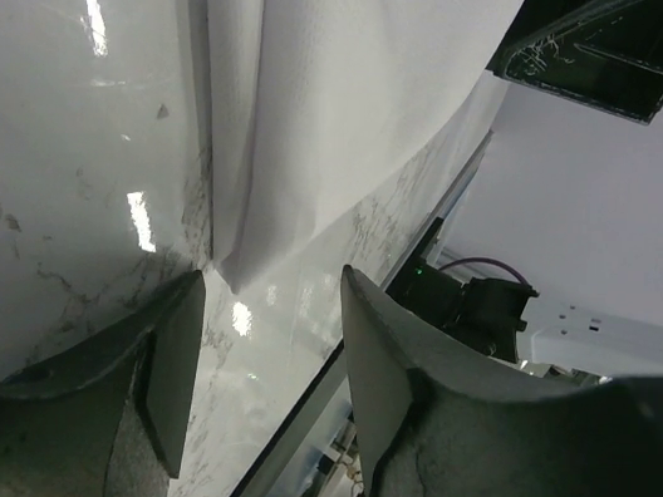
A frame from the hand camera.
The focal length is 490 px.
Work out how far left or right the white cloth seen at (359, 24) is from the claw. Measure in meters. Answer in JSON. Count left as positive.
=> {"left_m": -0.023}
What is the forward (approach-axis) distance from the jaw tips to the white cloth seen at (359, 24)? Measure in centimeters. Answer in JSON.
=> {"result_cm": 3.2}
